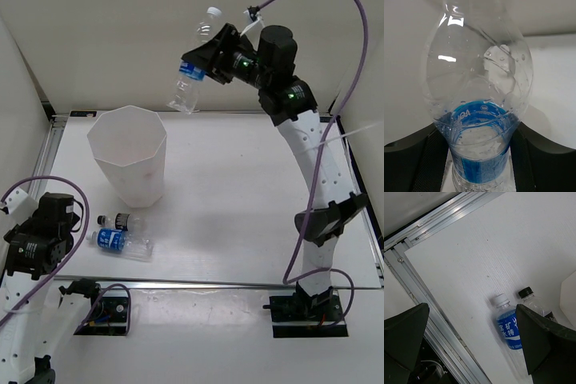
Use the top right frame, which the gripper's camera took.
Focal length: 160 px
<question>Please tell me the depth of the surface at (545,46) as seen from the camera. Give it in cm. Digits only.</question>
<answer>63.6</answer>
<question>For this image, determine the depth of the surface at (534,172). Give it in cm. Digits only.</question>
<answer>6.4</answer>
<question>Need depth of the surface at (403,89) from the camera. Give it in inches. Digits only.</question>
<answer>27.5</answer>
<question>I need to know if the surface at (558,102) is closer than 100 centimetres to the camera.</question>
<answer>yep</answer>
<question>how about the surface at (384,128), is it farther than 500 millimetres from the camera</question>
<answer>yep</answer>
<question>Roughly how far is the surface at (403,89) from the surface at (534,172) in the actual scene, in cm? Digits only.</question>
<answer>73.0</answer>
